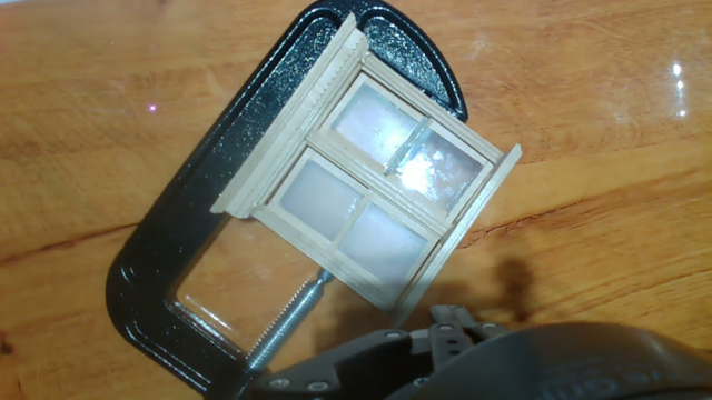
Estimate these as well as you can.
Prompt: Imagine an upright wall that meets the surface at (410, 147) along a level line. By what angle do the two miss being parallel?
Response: ~82°.

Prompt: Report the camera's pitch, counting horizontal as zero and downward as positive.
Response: ~89°.

